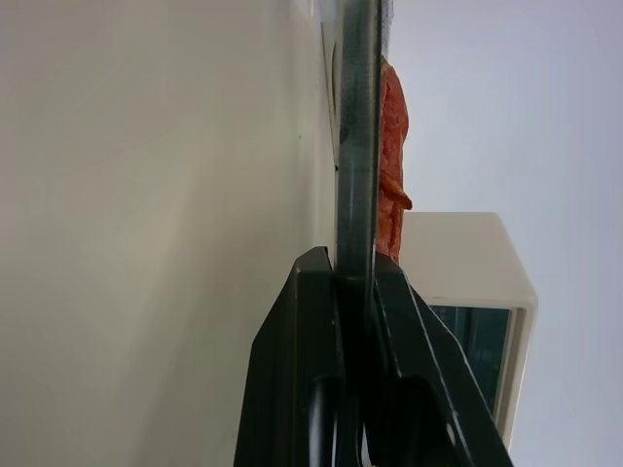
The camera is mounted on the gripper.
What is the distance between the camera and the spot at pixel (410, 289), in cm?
7.2 cm
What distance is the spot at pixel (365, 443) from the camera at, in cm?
6.7 cm
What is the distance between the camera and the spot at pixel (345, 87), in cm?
6.2 cm
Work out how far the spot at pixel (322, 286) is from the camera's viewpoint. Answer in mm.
68 mm
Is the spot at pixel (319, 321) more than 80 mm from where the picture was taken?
No
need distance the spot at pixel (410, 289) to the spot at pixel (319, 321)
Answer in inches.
0.8 in
